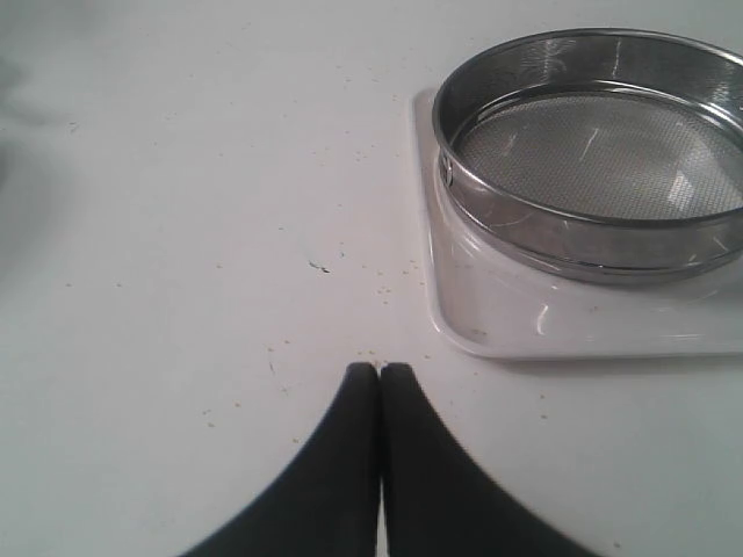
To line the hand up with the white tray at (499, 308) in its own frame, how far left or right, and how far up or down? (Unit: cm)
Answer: 6.6 cm to the right, 6.0 cm down.
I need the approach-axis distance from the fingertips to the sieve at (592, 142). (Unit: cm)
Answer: About 29.2 cm.
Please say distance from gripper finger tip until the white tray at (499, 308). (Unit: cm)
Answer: About 19.1 cm.
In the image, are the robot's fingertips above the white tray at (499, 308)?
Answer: No.
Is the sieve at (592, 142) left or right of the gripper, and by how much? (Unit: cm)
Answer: 15.0 cm to the right.
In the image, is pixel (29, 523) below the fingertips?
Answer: Yes.
